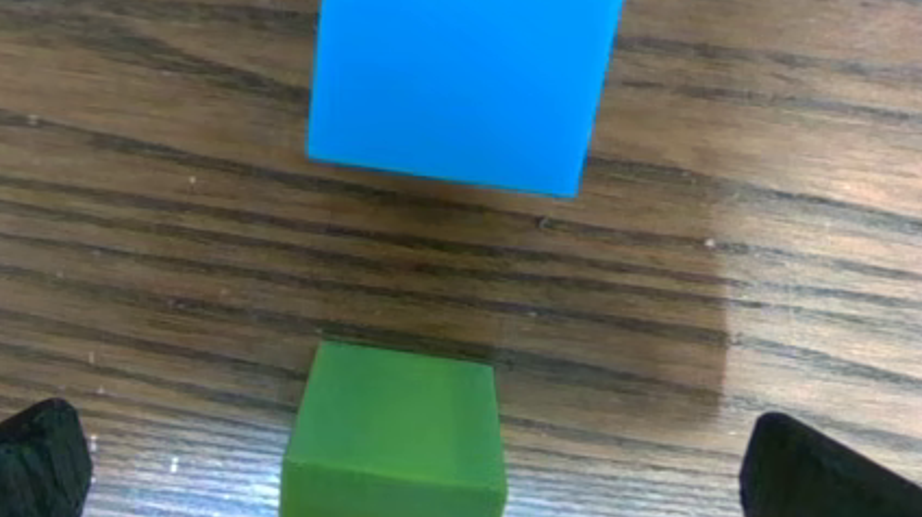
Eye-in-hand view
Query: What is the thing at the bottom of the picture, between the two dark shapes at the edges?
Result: It is a green block that looks like a cube.
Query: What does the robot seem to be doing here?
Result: It seems to be handling coloured blocks, perhaps getting ready to grasp one of them.
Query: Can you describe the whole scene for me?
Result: A green block and a bright blue, square-looking object are on or above a brown wood-grain surface. Two dark gripper fingers reach in from the lower left and lower right corners. A shadow falls across the middle of the wood, and light reflects off parts of it.
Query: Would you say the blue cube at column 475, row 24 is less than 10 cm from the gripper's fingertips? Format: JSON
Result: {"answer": true}
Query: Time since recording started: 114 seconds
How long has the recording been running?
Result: The recording has been running for 114 seconds.
